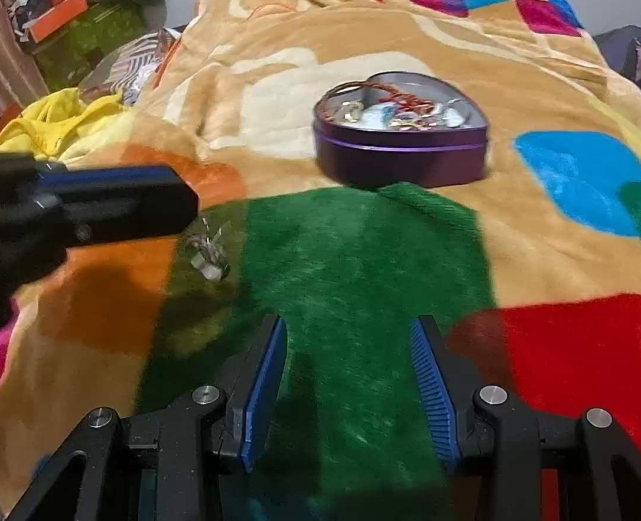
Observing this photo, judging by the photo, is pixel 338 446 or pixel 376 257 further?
pixel 376 257

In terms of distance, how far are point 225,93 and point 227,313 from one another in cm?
21.6

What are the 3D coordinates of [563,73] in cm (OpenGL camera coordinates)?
(29.4, 22.4, -32.7)

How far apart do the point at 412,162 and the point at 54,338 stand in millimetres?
202

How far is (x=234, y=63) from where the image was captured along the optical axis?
328 millimetres

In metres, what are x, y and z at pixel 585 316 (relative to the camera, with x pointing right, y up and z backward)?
(0.110, -0.026, -0.123)

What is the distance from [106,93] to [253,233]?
994 millimetres

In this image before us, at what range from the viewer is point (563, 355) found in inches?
4.65

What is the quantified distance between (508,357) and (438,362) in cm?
5.6

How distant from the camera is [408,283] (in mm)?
155

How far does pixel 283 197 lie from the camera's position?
20.2 cm

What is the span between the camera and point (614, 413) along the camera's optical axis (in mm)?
98

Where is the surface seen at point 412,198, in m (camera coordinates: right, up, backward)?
(0.046, 0.031, -0.177)

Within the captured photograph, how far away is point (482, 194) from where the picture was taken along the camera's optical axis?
0.180 metres

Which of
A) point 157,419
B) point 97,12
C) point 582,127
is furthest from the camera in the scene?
point 97,12

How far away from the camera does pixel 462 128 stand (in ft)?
0.549

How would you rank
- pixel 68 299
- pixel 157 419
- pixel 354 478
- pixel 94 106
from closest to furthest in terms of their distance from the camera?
pixel 157 419 → pixel 354 478 → pixel 68 299 → pixel 94 106

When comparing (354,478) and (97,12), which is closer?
(354,478)

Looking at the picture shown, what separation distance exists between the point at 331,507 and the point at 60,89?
199.3cm

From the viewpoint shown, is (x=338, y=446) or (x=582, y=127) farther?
(x=582, y=127)

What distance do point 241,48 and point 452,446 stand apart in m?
0.409

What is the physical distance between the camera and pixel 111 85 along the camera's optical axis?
2.824 ft

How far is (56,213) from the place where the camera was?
0.073m
